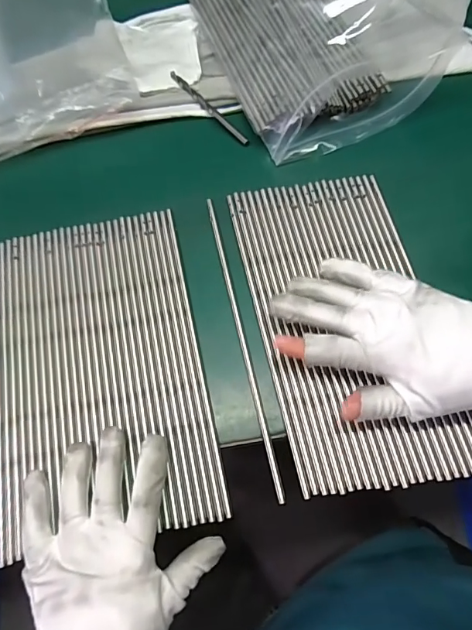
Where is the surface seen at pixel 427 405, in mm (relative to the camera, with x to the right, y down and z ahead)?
(124, 58, 292)

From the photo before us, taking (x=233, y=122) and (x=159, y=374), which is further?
(x=233, y=122)

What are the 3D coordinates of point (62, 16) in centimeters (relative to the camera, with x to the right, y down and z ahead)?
(-18.1, -31.1, 47.1)

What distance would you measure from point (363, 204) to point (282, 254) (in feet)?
0.275

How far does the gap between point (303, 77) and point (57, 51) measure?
252mm

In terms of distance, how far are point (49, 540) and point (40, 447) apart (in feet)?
0.219

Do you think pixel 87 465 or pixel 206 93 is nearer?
pixel 87 465

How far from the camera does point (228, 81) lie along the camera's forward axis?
1.425ft

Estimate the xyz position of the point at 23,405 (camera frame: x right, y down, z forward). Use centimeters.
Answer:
(-16.2, 6.9, 34.4)

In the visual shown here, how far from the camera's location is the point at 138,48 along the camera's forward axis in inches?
18.00

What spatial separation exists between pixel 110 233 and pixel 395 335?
25.4cm

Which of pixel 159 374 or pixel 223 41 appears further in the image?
pixel 223 41

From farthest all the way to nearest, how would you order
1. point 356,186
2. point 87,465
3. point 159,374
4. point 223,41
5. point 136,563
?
point 223,41
point 356,186
point 159,374
point 87,465
point 136,563

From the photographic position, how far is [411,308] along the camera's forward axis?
0.308 meters

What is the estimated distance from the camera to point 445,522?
935 millimetres

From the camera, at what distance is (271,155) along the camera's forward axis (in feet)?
1.360

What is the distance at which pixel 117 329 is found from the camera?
36.6 centimetres

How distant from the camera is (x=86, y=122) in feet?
1.392

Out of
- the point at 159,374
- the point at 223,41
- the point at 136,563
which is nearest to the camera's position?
the point at 136,563

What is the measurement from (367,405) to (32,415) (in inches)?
9.72

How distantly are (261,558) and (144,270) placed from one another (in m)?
0.335

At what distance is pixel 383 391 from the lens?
0.301 metres

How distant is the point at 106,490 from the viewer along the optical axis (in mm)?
305
